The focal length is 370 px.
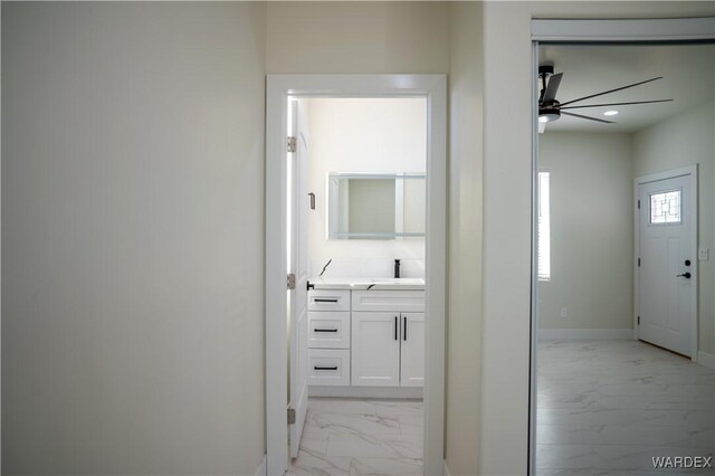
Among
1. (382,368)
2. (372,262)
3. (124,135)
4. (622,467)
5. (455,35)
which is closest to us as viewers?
(124,135)

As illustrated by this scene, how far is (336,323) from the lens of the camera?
118 inches

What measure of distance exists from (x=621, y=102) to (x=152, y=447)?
6.66 ft

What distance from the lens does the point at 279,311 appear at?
6.63 ft

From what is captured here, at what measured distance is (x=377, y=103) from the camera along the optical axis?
363 cm

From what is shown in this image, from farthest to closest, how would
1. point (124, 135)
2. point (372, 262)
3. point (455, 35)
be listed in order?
point (372, 262)
point (455, 35)
point (124, 135)

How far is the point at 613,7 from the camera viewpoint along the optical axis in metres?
1.43

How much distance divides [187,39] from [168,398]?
114 cm

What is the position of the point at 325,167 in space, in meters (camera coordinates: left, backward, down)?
(0.31, -3.65, -0.70)

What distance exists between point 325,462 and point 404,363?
3.38 ft

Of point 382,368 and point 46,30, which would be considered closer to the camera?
point 46,30

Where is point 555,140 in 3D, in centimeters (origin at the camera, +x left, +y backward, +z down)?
(-79, -148, -39)

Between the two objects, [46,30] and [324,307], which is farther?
[324,307]

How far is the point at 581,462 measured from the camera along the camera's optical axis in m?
1.48

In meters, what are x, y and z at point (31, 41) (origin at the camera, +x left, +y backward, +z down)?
(0.65, -0.74, -0.39)

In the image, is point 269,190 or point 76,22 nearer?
point 76,22

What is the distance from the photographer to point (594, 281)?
1.52m

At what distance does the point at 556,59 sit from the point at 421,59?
755 mm

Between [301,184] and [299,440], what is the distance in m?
1.64

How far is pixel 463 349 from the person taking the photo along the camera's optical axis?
168 centimetres

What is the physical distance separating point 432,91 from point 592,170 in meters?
0.89

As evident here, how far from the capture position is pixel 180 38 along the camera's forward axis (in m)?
1.17

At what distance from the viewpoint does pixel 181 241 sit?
3.91 feet
